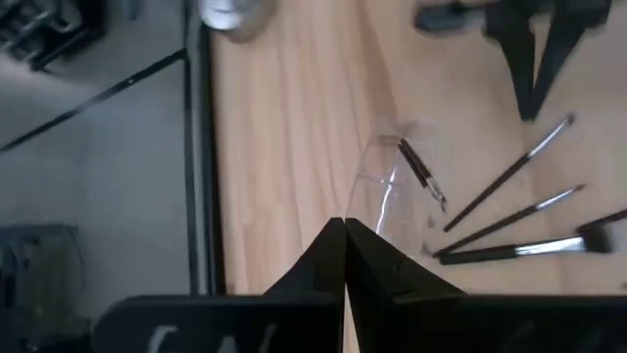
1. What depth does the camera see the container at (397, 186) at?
0.34 m.
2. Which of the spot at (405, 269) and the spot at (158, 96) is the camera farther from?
The spot at (158, 96).
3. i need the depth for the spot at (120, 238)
1.96 m.
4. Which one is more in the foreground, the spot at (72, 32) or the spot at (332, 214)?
The spot at (332, 214).
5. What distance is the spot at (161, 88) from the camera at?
1.90 m.
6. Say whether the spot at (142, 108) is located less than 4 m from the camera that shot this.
Yep.
